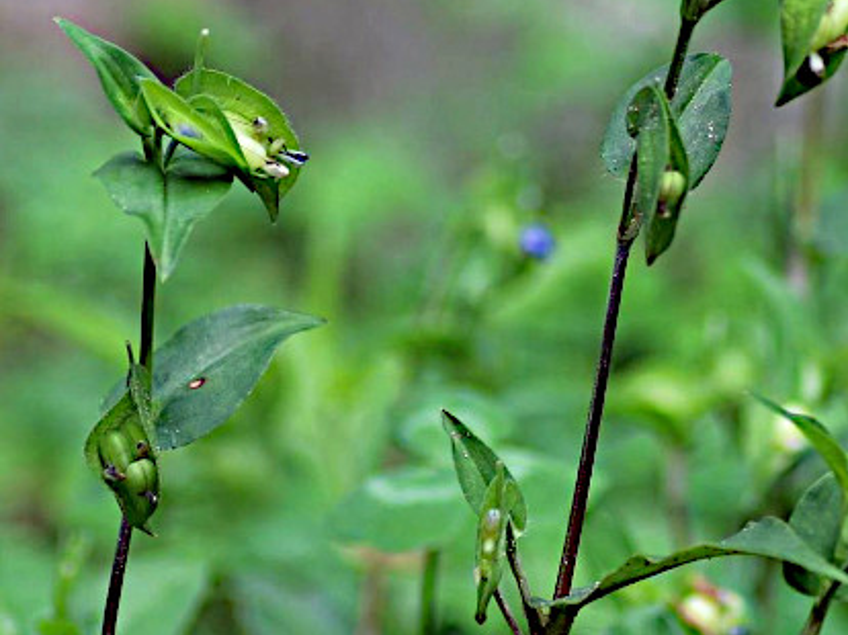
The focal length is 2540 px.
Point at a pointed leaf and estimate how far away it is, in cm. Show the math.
Position in the image: (216, 367)
Edge pixels: (156, 425), (277, 310)
Apparent size = sqrt((277 - 156)^2 + (425 - 310)^2) = 167 px
Actual size ≈ 2.3 cm
Distance = focal length * actual size / apparent size = 2540 * 2.3 / 167 = 35.0 cm
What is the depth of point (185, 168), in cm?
34.1
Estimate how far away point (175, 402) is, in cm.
35.7
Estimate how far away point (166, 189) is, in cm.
33.8
